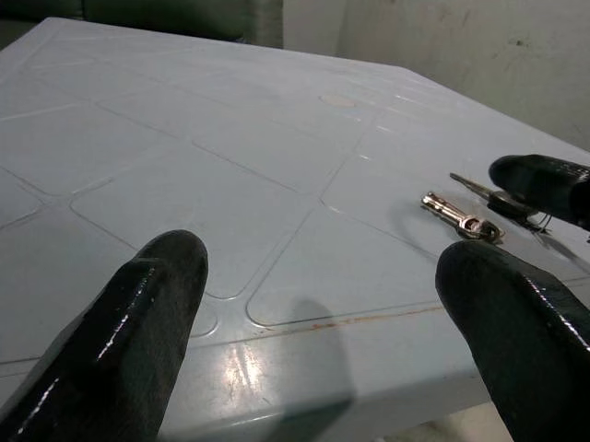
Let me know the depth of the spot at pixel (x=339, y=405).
~12.6 cm.
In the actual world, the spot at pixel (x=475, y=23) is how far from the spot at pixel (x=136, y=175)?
~115.4 cm.
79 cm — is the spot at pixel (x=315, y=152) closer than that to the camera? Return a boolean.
True
